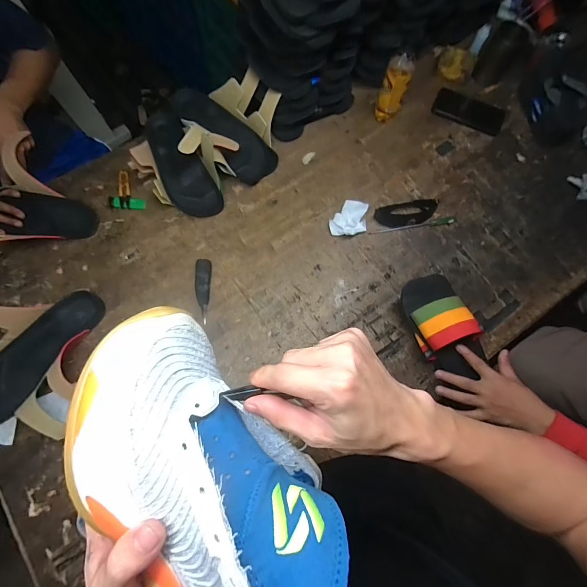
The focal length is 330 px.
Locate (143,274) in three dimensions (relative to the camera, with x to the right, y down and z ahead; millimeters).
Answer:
(-317, -41, 690)

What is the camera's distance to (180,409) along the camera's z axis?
21.1cm

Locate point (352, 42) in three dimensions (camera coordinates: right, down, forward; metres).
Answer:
(0.122, -0.515, 0.670)

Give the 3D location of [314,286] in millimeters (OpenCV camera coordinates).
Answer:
(45, -14, 688)

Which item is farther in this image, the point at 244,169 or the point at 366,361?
the point at 244,169

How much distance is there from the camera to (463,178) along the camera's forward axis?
0.76 m

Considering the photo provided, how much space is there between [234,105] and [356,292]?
49.1 cm

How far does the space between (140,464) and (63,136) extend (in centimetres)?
104.2

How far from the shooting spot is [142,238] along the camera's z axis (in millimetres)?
711

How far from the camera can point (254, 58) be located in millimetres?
653

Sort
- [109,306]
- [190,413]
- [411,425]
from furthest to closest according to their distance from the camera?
[109,306] → [411,425] → [190,413]

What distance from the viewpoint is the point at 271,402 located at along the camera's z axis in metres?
0.24

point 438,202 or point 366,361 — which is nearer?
point 366,361

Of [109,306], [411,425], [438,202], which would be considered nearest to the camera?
[411,425]

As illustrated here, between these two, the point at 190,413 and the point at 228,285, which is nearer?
the point at 190,413

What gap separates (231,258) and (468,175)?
0.60m

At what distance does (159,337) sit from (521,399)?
0.58 meters

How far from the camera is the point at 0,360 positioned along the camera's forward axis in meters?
0.60

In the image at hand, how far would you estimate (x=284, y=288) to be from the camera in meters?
0.69

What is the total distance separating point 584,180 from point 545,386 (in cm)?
49.2

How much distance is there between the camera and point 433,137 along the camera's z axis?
31.82 inches

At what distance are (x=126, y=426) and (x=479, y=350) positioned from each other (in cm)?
61.1

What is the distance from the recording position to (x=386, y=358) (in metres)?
0.66
